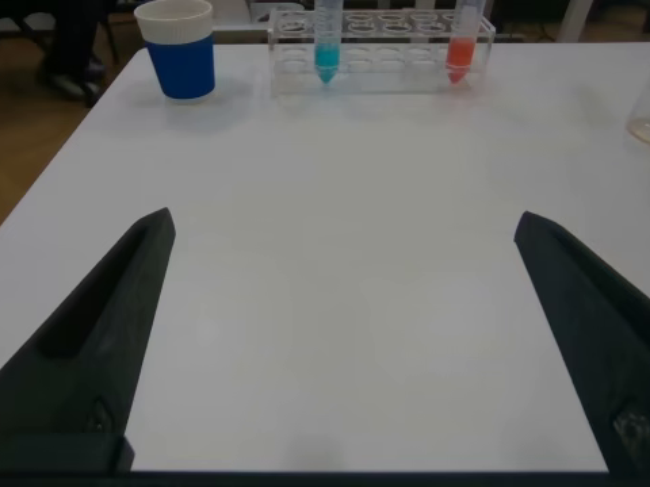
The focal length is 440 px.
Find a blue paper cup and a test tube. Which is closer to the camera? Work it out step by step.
Blue paper cup: pixel (175, 20), depth ≈ 41.1 cm
Test tube: pixel (463, 54), depth ≈ 46.9 cm
Comparison: 41.1 < 46.9
Answer: blue paper cup
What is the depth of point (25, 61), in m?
2.441
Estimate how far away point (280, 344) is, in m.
0.261
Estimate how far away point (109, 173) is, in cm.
38.9
